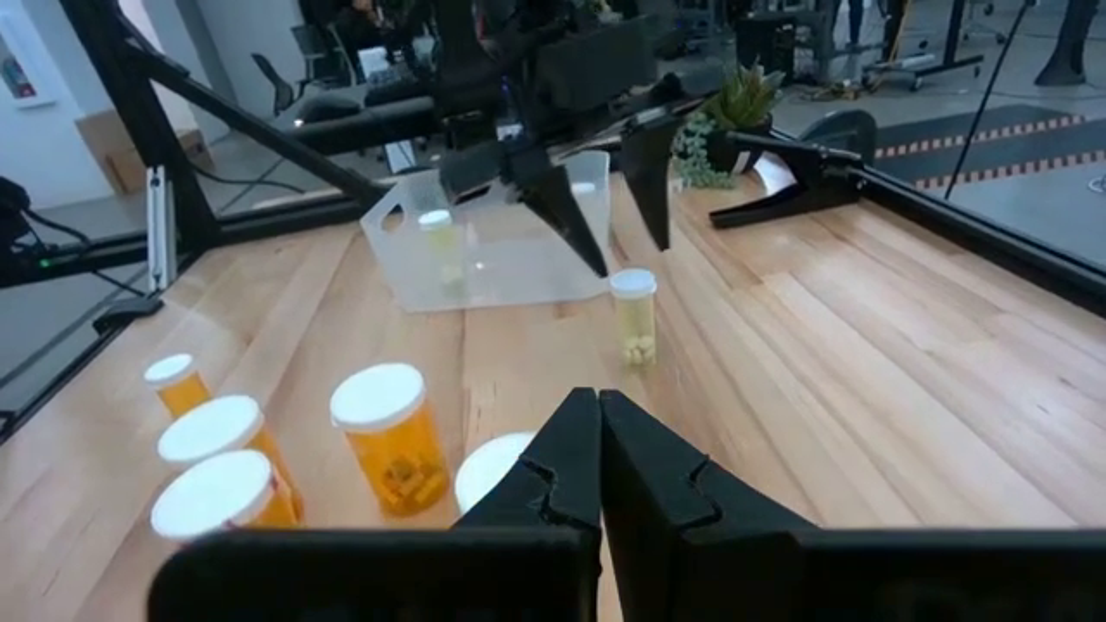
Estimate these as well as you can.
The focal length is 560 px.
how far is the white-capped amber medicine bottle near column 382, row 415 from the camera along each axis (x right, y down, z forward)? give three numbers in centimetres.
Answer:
(-7.5, 4.6, 25.2)
